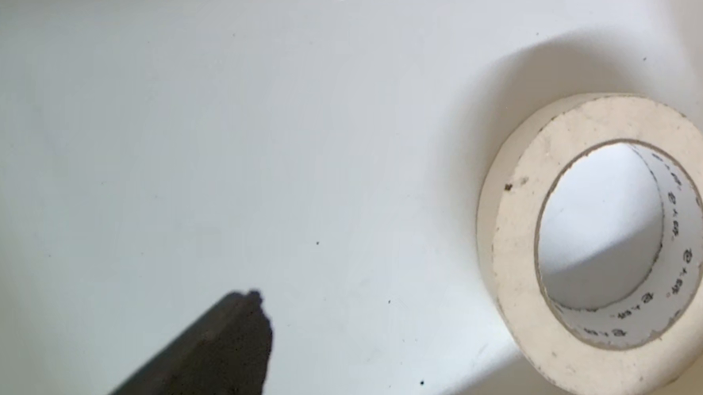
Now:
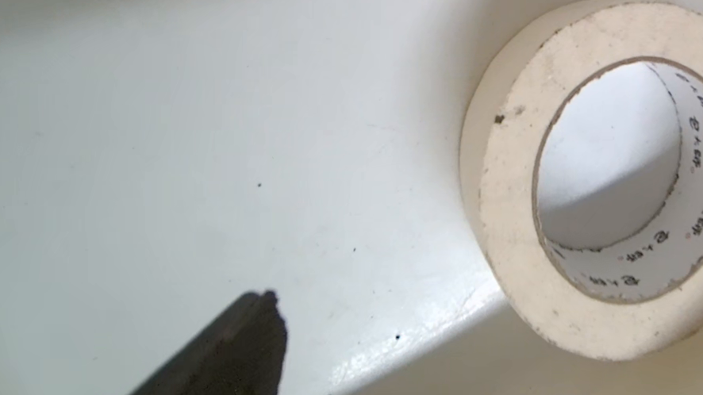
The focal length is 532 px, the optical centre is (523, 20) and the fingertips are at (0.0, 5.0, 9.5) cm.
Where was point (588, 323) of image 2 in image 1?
[582, 365]
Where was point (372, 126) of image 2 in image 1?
[404, 196]
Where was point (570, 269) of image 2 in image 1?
[568, 320]
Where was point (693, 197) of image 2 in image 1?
[673, 261]
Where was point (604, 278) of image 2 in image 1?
[596, 330]
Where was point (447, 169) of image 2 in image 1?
[466, 234]
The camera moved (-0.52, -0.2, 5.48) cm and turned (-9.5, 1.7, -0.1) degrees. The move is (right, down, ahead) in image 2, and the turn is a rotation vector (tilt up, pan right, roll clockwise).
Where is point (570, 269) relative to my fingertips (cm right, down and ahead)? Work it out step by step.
Match in image 1: (568, 320)
Lens distortion: small, but non-square pixels can throw off triangulation
Estimated depth ≈ 19.2 cm
Right of the camera ≈ 1.7 cm
Down from the camera ≈ 8.4 cm
From the fingertips = (right, down, depth) − fingertips = (1.7, 8.4, 19.2) − (0.0, 5.0, 9.5) = (1.7, 3.4, 9.7) cm
Would closing now pinch that exact spot? no
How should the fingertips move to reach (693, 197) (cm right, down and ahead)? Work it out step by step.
Match in image 1: (673, 261)
Lens distortion: small
Without the rotation = (673, 261) rotated by (9.5, -1.7, 0.1) degrees = (648, 160)
Disparity in x = 648 − 693 = -45 px
Pixels from centre = 648 − 523 = 125 px
Depth = (focal length × move right − pixels from centre × move ahead) ÷ disparity = (532 × (-0.52) − 125 × 5.48) ÷ (-45) = (-276.64 − 685) ÷ (-45) = -961.64 ÷ (-45) = 21.4 cm
Right of the camera ≈ 6.9 cm
Down from the camera ≈ 6.7 cm
From the fingertips = (right, down, depth) − fingertips = (6.9, 6.7, 21.4) − (0.0, 5.0, 9.5) = (6.9, 1.7, 11.9) cm
Would closing now pinch that exact spot? no
